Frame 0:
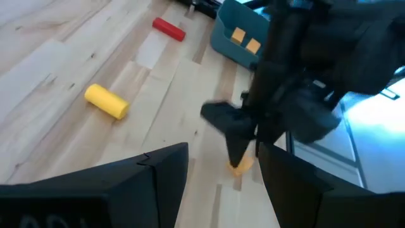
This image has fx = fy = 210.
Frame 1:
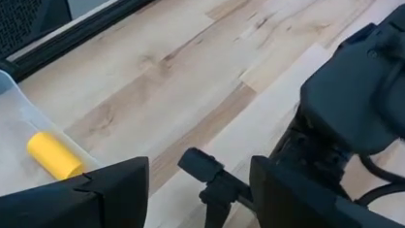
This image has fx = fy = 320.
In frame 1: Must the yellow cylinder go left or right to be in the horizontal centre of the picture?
right

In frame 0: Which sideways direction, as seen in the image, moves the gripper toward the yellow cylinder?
left

